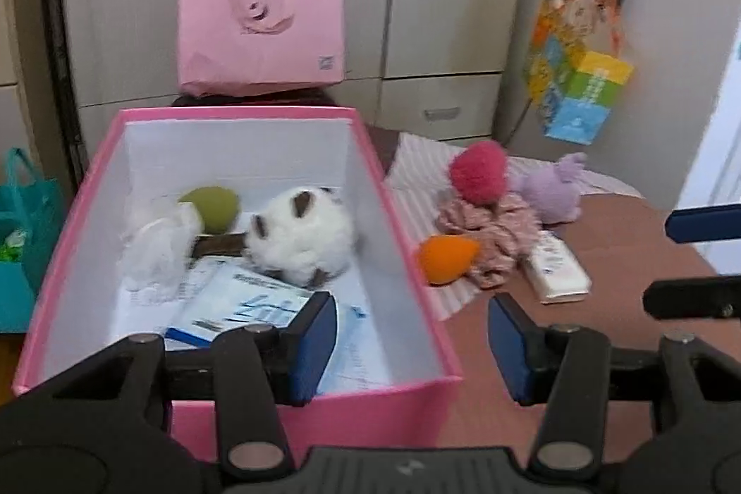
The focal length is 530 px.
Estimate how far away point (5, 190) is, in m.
0.916
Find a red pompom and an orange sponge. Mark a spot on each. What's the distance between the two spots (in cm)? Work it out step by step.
Red pompom: pixel (478, 170), depth ≈ 46.5 cm
Orange sponge: pixel (448, 258), depth ≈ 41.9 cm
Gap in the image plane ≈ 7.8 cm
Depth gap = 46.5 - 41.9 = 4.6 cm
Straight-line distance = sqrt(gap in the image plane^2 + depth gap^2) = sqrt(7.8^2 + 4.6^2) = 9.1 cm
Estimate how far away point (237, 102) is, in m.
0.987
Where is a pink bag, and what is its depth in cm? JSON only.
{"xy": [261, 25], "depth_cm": 92.9}
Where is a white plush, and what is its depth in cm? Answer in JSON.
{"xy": [299, 237], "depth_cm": 37.8}
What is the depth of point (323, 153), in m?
0.461
